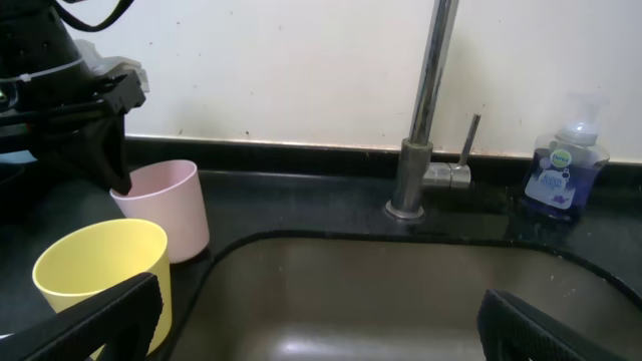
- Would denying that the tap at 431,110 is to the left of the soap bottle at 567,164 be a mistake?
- Yes.
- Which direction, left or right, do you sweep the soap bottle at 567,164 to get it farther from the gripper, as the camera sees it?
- Right.
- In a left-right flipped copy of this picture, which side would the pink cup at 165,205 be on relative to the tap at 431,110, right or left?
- Right.
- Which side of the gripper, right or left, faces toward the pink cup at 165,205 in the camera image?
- Left.
